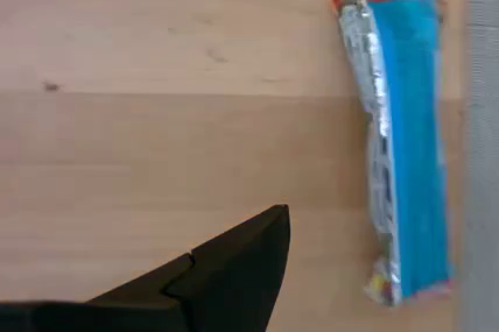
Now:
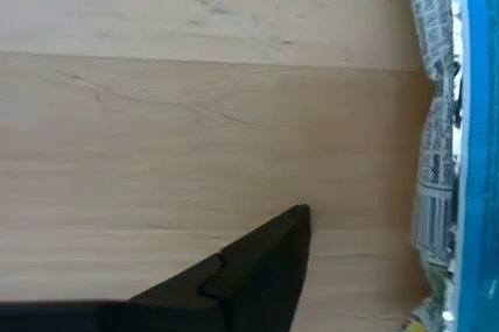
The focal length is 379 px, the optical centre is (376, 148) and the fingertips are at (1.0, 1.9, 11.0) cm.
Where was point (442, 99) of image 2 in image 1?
[374, 124]
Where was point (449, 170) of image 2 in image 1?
[384, 171]
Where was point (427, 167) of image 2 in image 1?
[370, 168]
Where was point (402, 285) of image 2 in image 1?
[364, 247]
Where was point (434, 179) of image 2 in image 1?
[376, 177]
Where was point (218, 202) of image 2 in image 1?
[231, 191]
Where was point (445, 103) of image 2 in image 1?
[376, 127]
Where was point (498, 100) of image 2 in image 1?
[412, 125]
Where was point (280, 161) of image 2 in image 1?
[270, 163]
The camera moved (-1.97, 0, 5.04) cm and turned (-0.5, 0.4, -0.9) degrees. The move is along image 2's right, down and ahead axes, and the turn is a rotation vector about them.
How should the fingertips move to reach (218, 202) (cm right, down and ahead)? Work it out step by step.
Match in image 1: (231, 191)
Lens distortion: small
Corrected for the turn = (231, 191) rotated by (0.5, -0.4, 0.9) degrees = (227, 185)
Parallax in y = 185 - 202 = -17 px
Pixels from centre = 185 - 148 = 37 px
Depth = (focal length · move down - pixels from centre · move ahead) / parallax = (379 · 0 - 37 · 5.04) / (-17) = (0 - 186.48) / (-17) = -186.48 / (-17) = 11.0 cm
Right of the camera = (x - centre x) · depth / focal length = (218 - 376) · 11.0 / 379 = -4.6 cm
Down from the camera = (y - centre y) · depth / focal length = (202 - 148) · 11.0 / 379 = 1.6 cm
From the fingertips = (right, down, depth) - fingertips = (-4.6, 1.6, 11.0) - (1.0, 1.9, 11.0) = (-5.6, -0.3, 0.0) cm
Would the fingertips close on that exact spot? no
